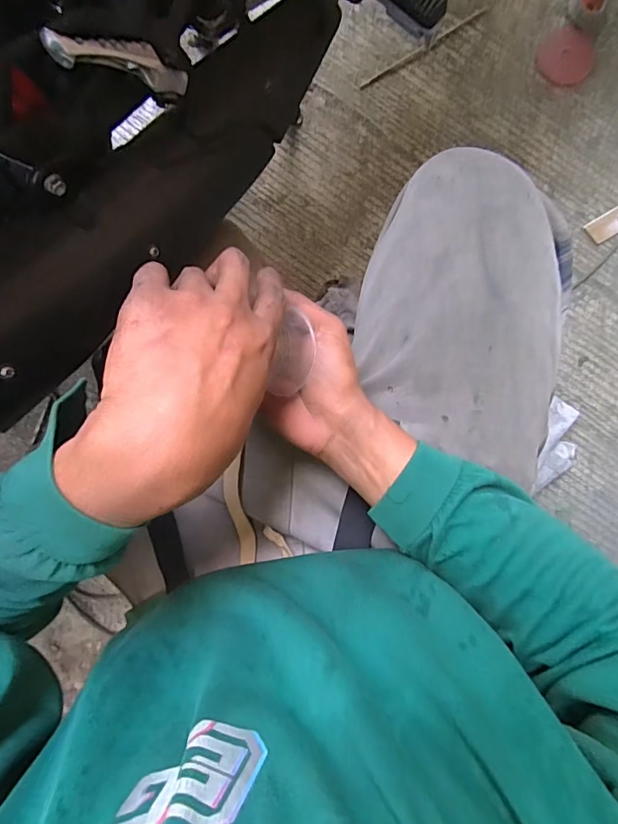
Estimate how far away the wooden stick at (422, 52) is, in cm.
76.5
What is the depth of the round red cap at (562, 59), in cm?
76.7
